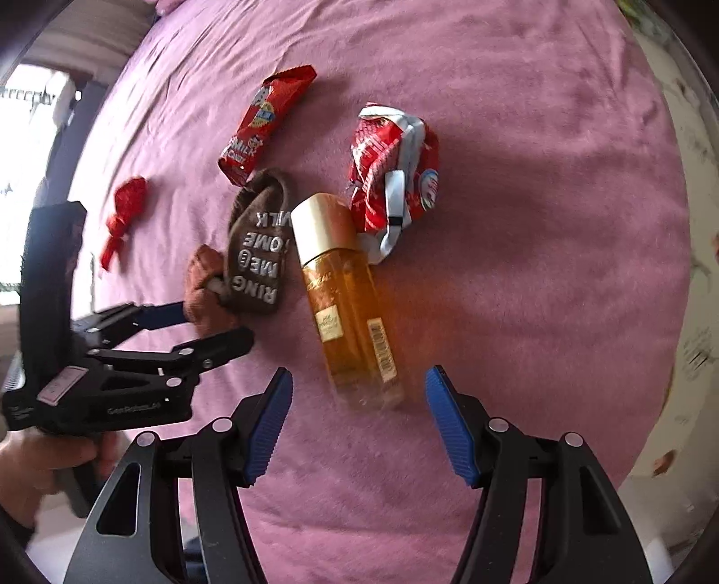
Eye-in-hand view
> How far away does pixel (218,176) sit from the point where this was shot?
Roughly 21.0 centimetres.
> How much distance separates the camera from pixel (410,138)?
Roughly 11.5 centimetres.
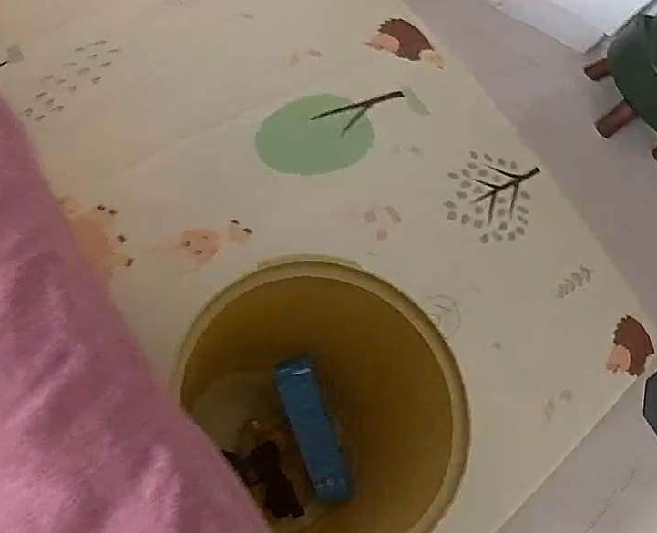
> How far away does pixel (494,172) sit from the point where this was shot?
Roughly 101.1 centimetres.
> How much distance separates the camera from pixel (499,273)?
Roughly 92.2 centimetres.
